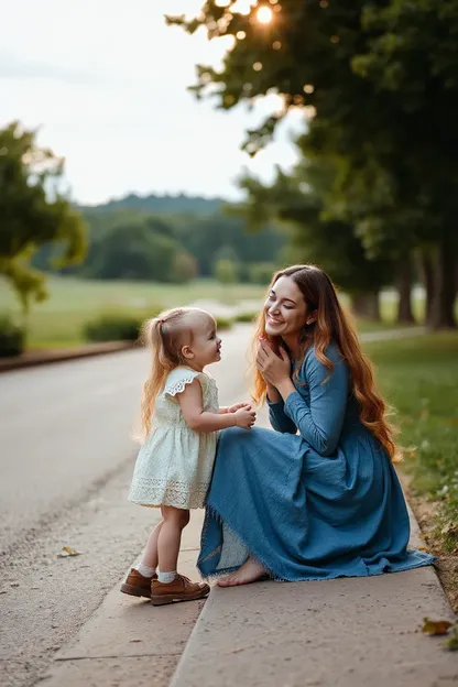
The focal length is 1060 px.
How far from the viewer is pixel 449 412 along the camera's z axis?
37.9 ft

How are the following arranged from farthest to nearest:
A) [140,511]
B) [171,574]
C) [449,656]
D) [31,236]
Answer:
[31,236] → [140,511] → [171,574] → [449,656]

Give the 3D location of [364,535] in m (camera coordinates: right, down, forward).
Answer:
(0.62, 0.87, 4.79)

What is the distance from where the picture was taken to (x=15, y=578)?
5.58m

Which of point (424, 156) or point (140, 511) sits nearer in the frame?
point (140, 511)

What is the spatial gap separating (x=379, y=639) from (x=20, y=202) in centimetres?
2588

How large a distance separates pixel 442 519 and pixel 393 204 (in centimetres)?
1961

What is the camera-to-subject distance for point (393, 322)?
61.8 m

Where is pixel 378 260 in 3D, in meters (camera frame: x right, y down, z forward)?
(6.75, -3.76, 47.91)

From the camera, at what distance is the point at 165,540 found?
15.7ft

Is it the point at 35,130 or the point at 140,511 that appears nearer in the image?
the point at 140,511

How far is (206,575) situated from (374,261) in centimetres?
4414

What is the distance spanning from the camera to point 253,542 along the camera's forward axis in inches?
187

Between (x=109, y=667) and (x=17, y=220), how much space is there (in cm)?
2543

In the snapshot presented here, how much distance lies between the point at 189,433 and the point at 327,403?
648 millimetres

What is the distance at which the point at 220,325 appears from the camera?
164ft

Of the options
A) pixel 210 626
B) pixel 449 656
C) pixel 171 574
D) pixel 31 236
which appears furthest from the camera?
pixel 31 236

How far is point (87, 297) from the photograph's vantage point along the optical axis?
246 feet

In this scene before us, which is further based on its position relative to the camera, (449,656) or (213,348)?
(213,348)

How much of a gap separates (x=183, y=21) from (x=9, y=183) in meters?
13.3

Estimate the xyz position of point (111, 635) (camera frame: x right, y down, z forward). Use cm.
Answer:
(-48, 120, 434)

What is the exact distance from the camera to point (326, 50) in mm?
16984

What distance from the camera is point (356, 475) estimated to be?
481 cm
